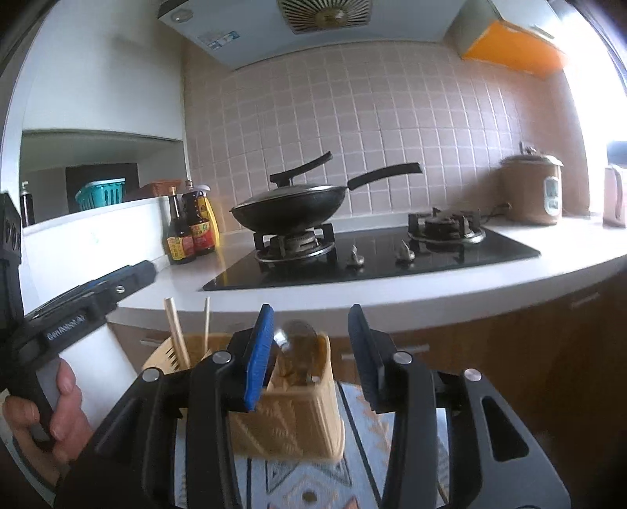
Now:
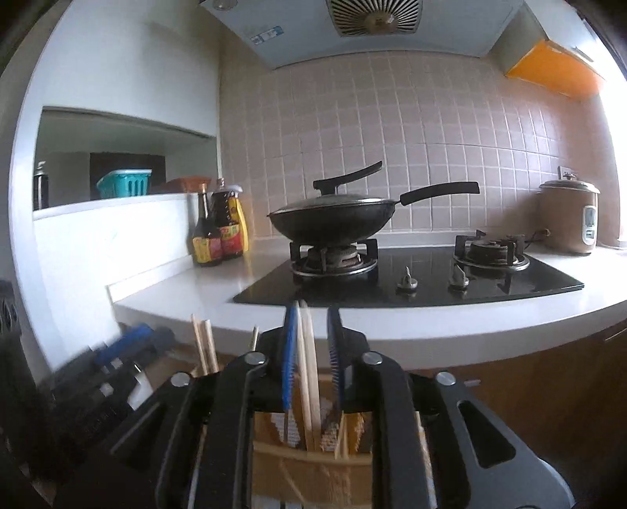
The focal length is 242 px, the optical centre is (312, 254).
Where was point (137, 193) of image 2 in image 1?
[113, 201]
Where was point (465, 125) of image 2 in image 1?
[422, 109]
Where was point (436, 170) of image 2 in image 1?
[392, 154]
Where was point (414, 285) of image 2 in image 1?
[360, 261]
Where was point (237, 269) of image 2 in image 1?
[209, 263]
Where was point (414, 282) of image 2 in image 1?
[361, 258]
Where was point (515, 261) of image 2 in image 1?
[469, 234]
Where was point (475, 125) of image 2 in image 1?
[430, 108]
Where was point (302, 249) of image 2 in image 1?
[265, 238]
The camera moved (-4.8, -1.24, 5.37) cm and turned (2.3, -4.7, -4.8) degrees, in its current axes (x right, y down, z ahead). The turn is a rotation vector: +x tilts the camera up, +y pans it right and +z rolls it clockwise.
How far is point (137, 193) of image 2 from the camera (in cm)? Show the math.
Same point in image 1: (113, 201)
Lens distortion: too large to triangulate
Depth by eye ≈ 63.0 cm
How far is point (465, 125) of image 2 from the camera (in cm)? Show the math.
Same point in image 1: (422, 109)
Lens distortion: too large to triangulate
Depth by eye ≈ 65.4 cm
